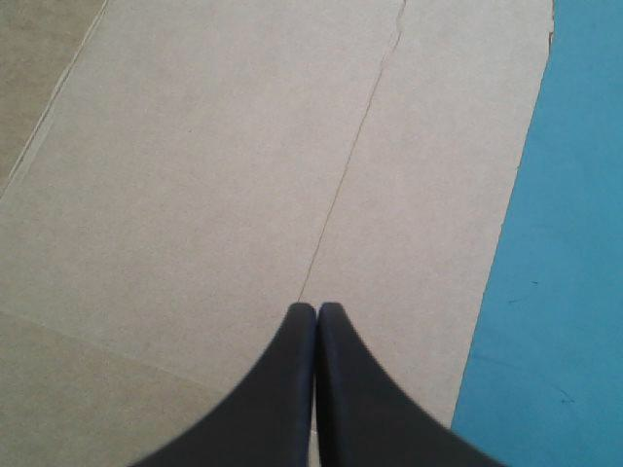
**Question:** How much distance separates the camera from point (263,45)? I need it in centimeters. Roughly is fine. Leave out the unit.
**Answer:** 32

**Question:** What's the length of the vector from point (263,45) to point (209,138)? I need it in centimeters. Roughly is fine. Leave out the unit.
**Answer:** 7

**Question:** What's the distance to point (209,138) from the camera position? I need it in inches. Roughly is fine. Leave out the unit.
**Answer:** 12

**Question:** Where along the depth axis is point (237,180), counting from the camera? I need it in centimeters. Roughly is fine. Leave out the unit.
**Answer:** 29

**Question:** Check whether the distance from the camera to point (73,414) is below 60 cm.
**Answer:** yes

